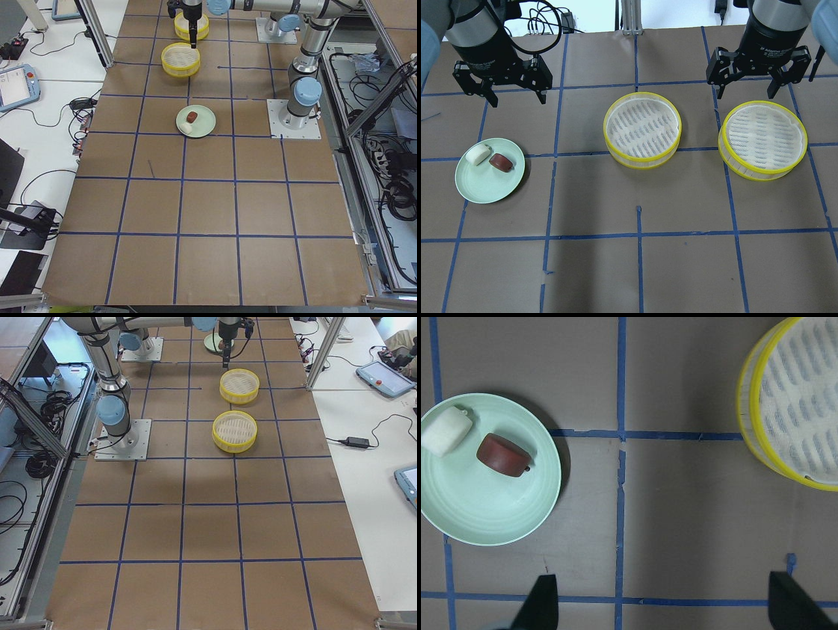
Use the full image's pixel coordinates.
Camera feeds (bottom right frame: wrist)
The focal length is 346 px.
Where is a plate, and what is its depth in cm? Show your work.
Pixel: (481, 517)
Endpoints: (482, 393), (482, 545)
Span in the image = 545 - 393 = 152 px
Real span ~ 20.3 cm
Depth = focal length * real span / span in the image = 346 * 20.3 / 152 = 46.2 cm
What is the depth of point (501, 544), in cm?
46.2
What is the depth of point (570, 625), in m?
0.508
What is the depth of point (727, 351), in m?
0.447
